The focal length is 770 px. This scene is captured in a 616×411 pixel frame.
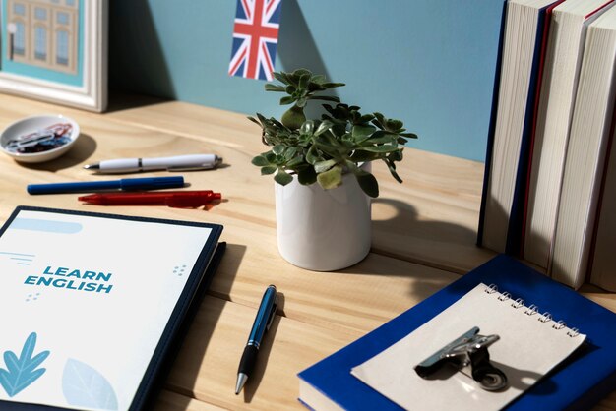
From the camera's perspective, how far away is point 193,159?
3.29 ft

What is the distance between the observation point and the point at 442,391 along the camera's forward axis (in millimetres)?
633

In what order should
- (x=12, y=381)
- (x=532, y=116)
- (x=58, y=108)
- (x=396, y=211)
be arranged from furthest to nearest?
1. (x=58, y=108)
2. (x=396, y=211)
3. (x=532, y=116)
4. (x=12, y=381)

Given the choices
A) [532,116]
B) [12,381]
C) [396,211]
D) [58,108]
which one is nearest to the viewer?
[12,381]

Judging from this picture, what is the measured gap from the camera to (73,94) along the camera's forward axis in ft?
3.75

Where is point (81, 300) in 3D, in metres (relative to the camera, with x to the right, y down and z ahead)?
(-0.22, 0.09, 0.75)

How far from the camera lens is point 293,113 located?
31.3 inches

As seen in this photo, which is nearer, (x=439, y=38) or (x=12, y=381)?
(x=12, y=381)

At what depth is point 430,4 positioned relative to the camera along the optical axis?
95 centimetres

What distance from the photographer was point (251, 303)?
30.7 inches

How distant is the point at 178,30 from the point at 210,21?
0.19 feet

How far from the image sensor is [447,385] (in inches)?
25.1

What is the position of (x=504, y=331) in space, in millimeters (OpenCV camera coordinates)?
(179, 115, 699)

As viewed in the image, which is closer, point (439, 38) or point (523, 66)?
point (523, 66)

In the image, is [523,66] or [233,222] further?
[233,222]

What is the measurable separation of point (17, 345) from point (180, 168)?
1.22 feet

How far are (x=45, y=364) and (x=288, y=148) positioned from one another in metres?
0.30

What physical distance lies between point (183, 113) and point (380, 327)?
0.56m

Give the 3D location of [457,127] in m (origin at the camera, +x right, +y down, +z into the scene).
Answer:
(0.20, -0.10, 1.02)

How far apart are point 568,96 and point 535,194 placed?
12 cm

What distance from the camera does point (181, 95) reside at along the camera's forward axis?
1.18 metres

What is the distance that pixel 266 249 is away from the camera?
865 mm

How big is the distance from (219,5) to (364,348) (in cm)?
59
